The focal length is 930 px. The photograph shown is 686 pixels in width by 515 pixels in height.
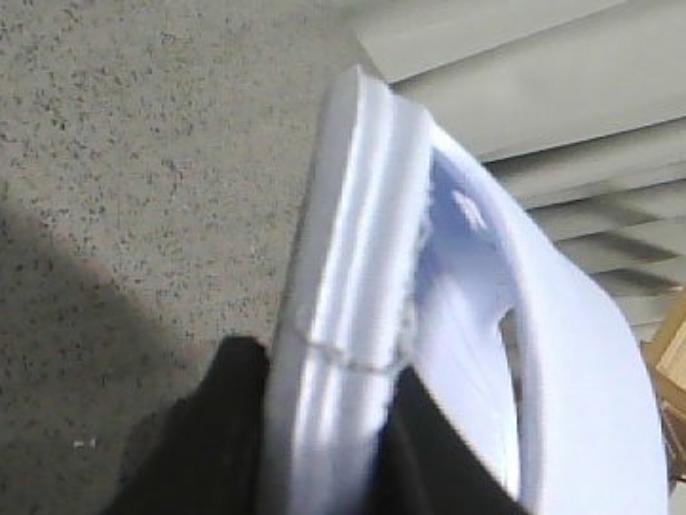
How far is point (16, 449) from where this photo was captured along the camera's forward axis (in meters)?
0.28

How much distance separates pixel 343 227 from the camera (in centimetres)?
9.9

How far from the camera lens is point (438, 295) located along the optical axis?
15.8 cm

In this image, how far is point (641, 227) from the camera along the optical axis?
3.744 feet

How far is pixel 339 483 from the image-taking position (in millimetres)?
93

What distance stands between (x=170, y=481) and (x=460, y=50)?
70.8 centimetres

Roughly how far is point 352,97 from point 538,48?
0.72 meters

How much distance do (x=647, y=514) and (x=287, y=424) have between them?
10.3cm

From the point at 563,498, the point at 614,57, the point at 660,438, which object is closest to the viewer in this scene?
the point at 563,498

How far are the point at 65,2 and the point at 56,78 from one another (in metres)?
0.04

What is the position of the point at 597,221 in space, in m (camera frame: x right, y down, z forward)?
(0.300, -0.044, 1.121)

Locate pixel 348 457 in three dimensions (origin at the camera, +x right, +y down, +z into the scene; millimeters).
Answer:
(0, 19, 93)

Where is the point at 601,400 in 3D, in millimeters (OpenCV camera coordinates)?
(44, 24, 166)

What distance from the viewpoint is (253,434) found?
92 millimetres

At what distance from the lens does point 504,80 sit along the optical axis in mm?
812

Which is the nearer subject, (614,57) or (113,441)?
(113,441)

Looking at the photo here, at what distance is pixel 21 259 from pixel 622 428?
0.645ft

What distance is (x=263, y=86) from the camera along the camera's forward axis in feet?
1.68

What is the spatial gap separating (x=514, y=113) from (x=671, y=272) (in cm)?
51.8

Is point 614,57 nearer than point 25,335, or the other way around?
point 25,335

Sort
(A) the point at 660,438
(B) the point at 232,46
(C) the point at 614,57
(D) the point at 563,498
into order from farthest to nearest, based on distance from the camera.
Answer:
1. (C) the point at 614,57
2. (B) the point at 232,46
3. (A) the point at 660,438
4. (D) the point at 563,498

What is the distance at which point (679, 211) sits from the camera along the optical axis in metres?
1.11

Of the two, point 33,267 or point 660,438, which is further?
point 33,267
